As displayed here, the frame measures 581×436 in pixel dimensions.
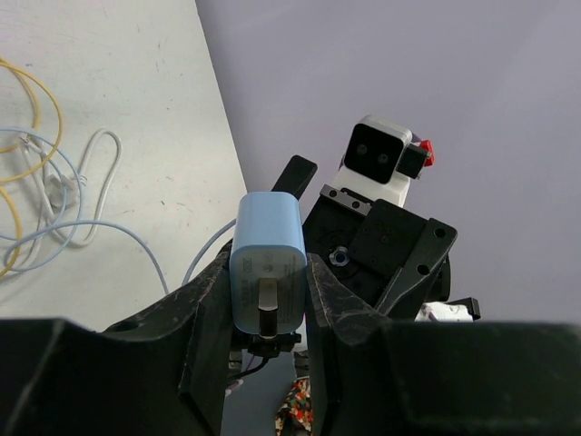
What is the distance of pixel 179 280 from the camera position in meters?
0.553

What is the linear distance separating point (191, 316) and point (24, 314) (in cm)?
35.8

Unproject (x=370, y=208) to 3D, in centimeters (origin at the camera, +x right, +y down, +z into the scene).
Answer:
(6.5, -1.0, 26.5)

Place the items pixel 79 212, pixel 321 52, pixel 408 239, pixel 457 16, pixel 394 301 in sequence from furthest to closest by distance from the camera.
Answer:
pixel 321 52
pixel 457 16
pixel 79 212
pixel 408 239
pixel 394 301

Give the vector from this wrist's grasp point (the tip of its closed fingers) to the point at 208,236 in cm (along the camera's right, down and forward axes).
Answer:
(-13.0, 1.0, 48.9)

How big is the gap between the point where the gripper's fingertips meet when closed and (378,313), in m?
0.072

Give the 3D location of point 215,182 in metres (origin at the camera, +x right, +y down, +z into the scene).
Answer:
(-0.131, -0.076, 0.688)

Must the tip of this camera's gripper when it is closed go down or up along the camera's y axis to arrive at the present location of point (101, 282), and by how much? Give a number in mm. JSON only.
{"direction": "down", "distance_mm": 56}

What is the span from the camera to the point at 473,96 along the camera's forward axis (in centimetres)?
64.6

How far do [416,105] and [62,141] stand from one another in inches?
23.38

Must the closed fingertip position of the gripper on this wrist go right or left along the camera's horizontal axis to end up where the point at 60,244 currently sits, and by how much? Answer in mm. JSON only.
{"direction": "left", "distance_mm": 240}

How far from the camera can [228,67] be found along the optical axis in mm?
780

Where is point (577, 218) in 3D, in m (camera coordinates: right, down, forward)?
(0.541, -0.006, 0.648)

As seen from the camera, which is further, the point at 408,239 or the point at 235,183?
the point at 235,183

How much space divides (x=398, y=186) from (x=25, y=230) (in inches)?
14.25

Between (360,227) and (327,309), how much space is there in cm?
18.2

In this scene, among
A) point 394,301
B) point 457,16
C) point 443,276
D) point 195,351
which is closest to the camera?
point 195,351

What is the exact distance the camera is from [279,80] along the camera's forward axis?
2.471 feet

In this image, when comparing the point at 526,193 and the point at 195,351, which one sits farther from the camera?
the point at 526,193

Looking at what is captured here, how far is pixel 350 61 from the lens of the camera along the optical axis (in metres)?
0.699

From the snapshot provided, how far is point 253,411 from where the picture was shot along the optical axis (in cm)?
67.7

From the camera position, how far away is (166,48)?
0.614 meters

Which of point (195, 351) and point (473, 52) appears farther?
point (473, 52)

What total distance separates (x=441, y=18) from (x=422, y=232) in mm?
572

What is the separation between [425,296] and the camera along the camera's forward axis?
0.229m

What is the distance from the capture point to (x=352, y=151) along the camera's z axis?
0.922 feet

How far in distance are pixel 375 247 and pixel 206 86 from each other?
0.584m
